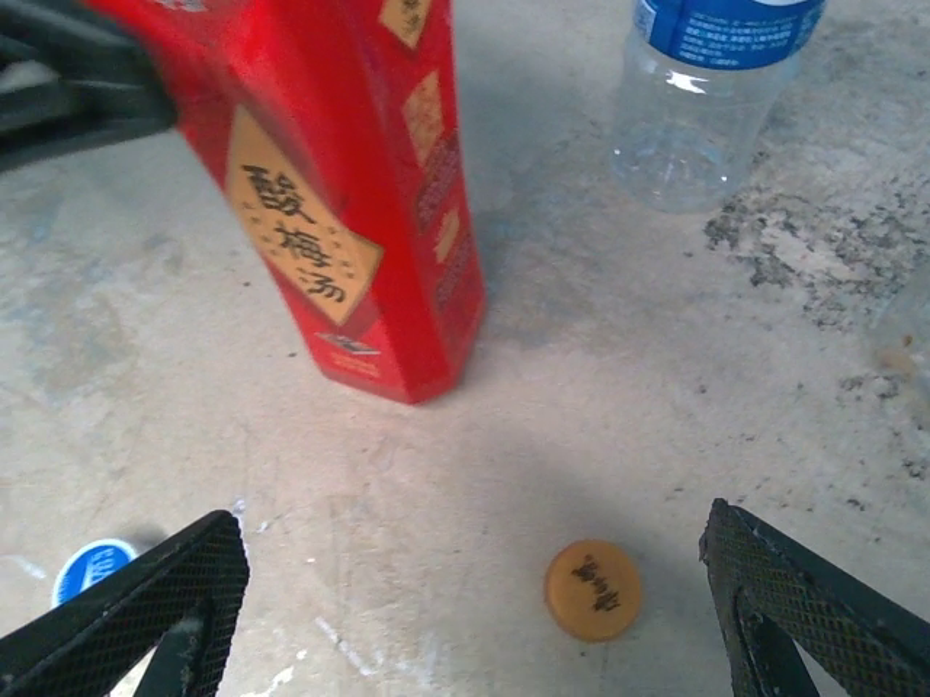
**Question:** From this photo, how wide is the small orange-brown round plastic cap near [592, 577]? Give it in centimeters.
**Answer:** 2.9 cm wide.

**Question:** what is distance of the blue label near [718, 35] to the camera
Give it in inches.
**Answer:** About 7.4 in.

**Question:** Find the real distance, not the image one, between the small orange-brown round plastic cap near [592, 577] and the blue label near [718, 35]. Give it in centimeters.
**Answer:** approx 18.2 cm

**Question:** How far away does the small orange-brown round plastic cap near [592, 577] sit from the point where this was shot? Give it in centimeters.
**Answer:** It's about 17.8 cm away.

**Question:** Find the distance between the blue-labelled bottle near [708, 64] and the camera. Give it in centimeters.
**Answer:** Close to 19.7 cm.

